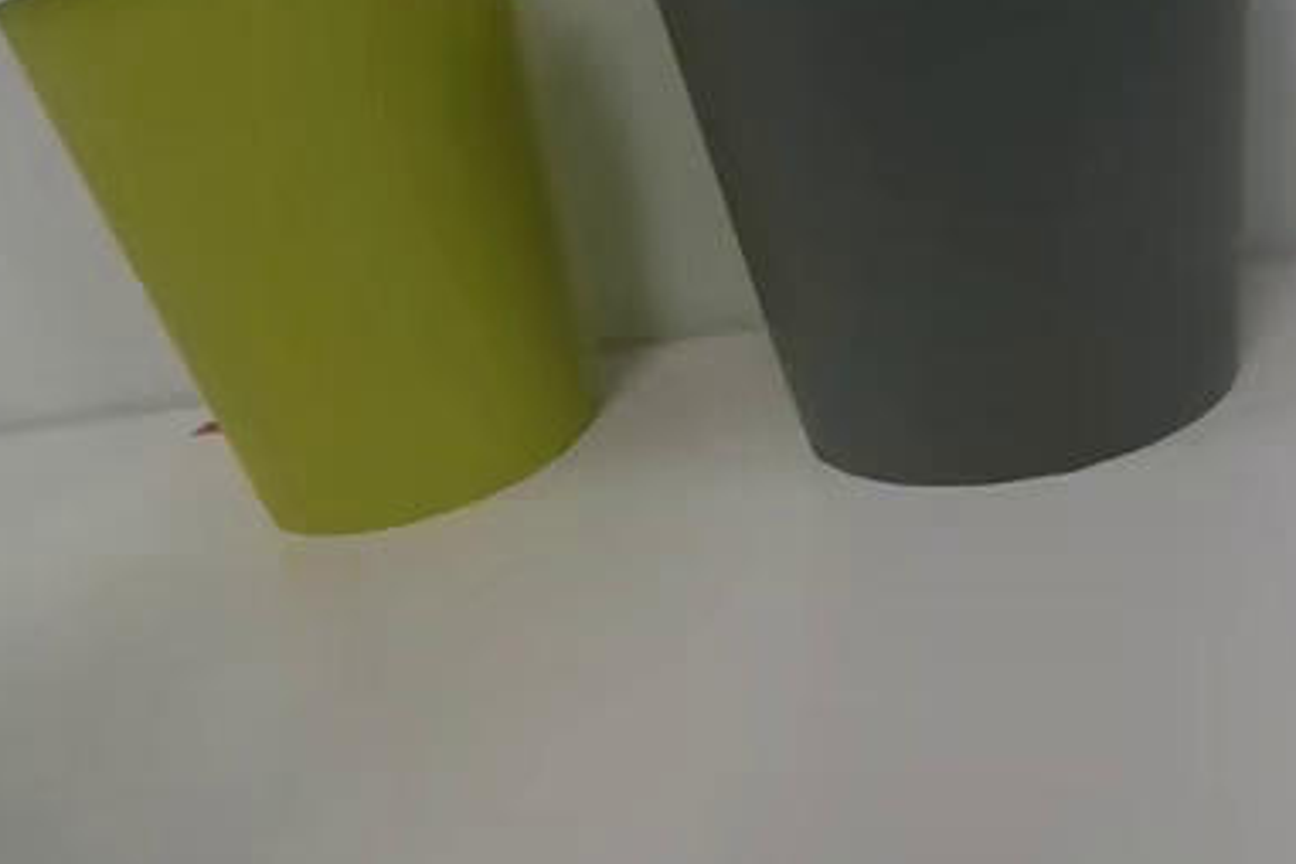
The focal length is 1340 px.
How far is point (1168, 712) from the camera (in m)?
0.316
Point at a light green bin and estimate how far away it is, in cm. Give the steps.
Pixel: (348, 233)
Endpoints: (139, 276), (543, 157)
Size in pixels = √((543 − 139)² + (276 − 157)²) = 421 px
Physical size ≈ 16.8 cm
Depth = focal length × physical size ÷ size in pixels = 1340 × 16.8 ÷ 421 = 53.5 cm
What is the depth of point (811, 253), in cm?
42.8
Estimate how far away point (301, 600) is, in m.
0.512
